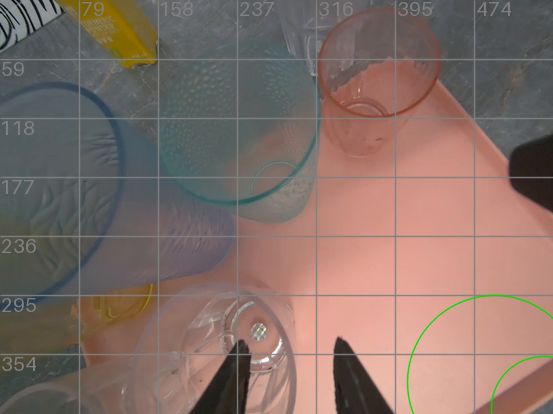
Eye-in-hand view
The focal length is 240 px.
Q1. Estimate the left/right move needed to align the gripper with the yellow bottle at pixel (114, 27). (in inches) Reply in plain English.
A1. Laterally, the yellow bottle at pixel (114, 27) lies away from the gripper tips by 6.5 inches to the left.

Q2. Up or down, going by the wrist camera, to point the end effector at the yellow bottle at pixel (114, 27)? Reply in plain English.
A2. To point straight at the yellow bottle at pixel (114, 27), the robot's hand shifts in its camera picture up.

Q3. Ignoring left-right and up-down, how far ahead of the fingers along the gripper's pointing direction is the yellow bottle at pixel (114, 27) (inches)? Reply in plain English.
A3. The remaining forward travel before the fingers are even with the yellow bottle at pixel (114, 27) is 8.5 inches.

